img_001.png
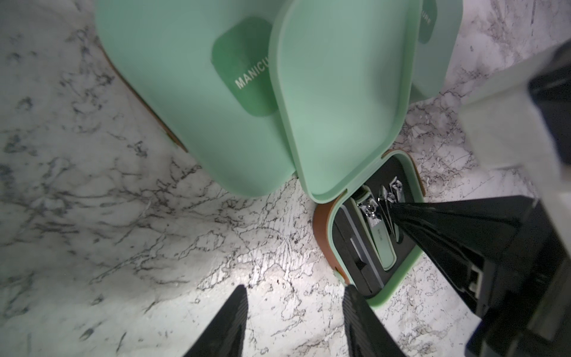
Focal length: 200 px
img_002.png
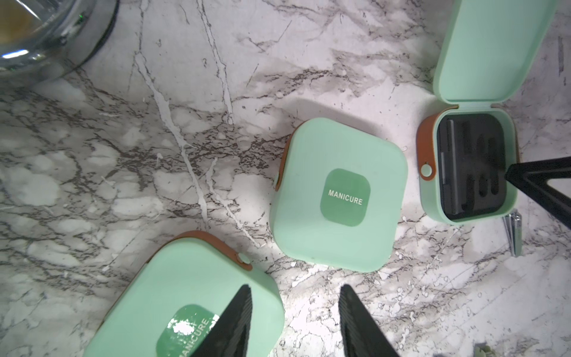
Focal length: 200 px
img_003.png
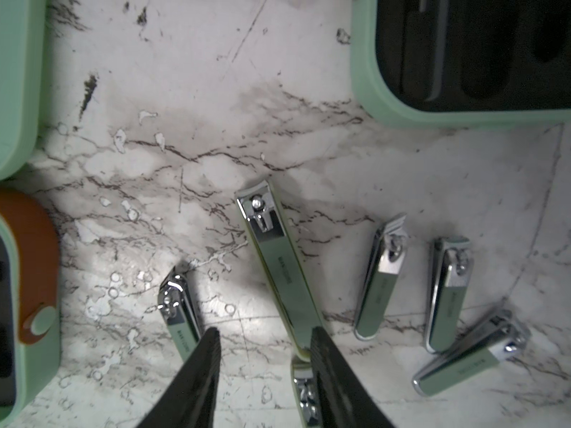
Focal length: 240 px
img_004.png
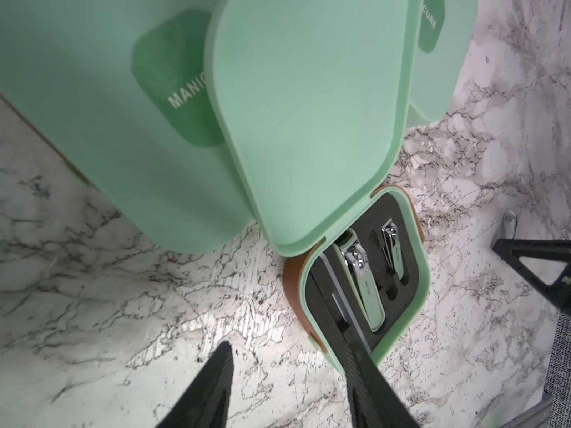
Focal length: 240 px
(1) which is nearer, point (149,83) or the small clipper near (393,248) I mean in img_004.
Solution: Point (149,83).
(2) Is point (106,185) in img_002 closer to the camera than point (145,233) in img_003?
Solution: No.
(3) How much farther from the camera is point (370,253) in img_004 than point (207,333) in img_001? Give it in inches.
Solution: 3.9 in.
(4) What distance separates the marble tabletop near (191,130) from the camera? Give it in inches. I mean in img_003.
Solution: Roughly 4.2 in.
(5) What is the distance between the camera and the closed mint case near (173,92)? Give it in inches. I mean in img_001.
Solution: Roughly 3.4 in.
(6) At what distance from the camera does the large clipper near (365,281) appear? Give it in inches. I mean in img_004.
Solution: Roughly 6.4 in.
